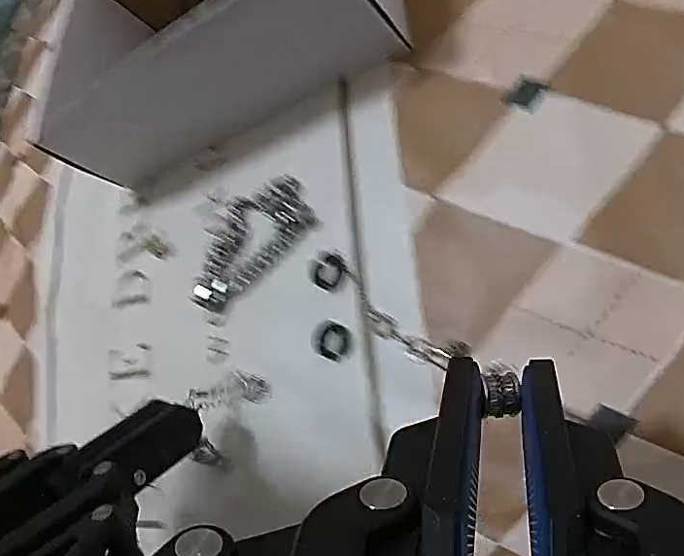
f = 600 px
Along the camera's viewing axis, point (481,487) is 180 mm out.
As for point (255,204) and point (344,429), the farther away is point (255,204).
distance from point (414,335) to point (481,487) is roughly 56 mm
